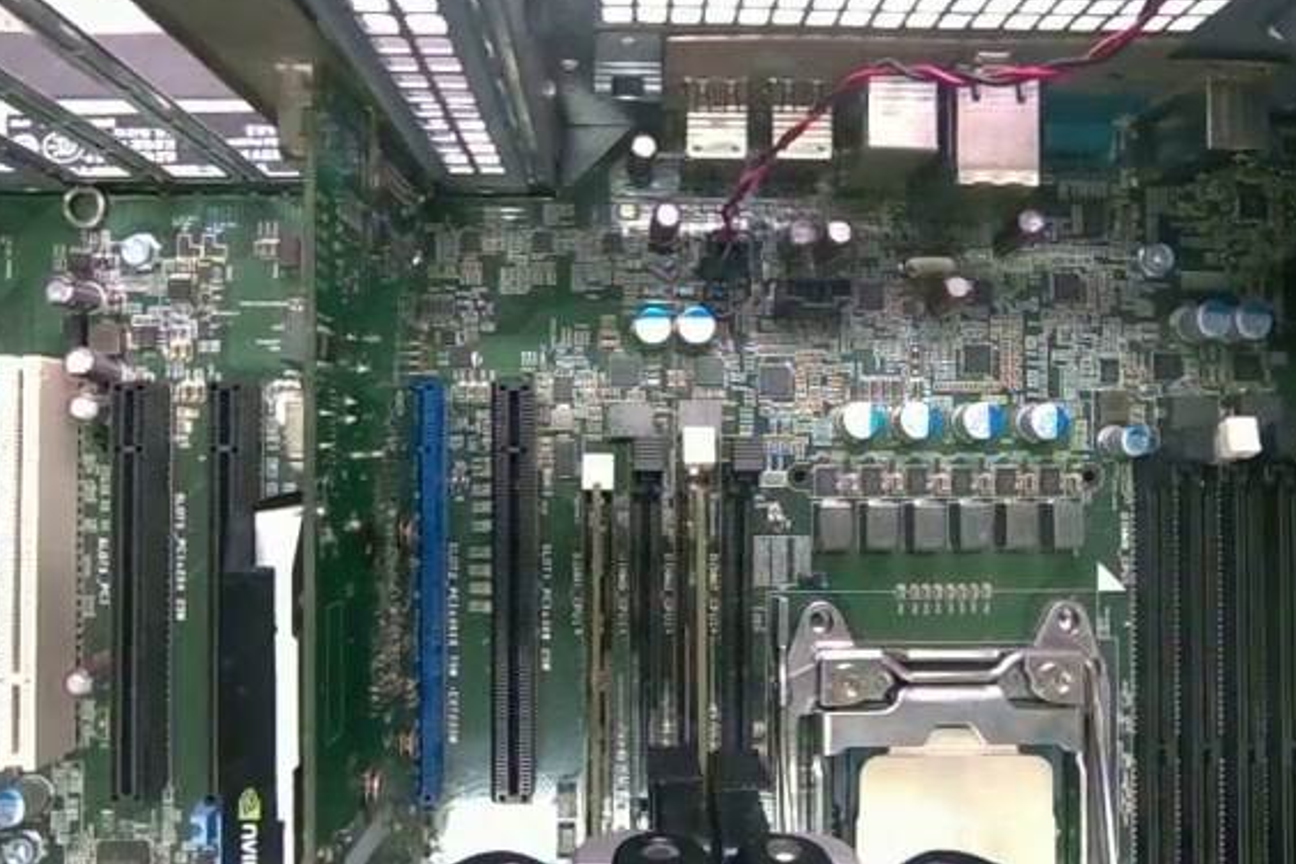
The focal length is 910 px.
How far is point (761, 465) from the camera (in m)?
0.192
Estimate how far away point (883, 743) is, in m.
0.197
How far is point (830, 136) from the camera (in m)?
0.191
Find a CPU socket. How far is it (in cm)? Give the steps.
Location: (959, 782)
Edge pixels: (779, 756), (1115, 753)
Apparent size = sqrt((1115 - 779)**2 + (756 - 753)**2) = 336 px
True size ~ 7.5 cm
Depth = focal length * true size / apparent size = 910 * 7.5 / 336 = 20.3 cm
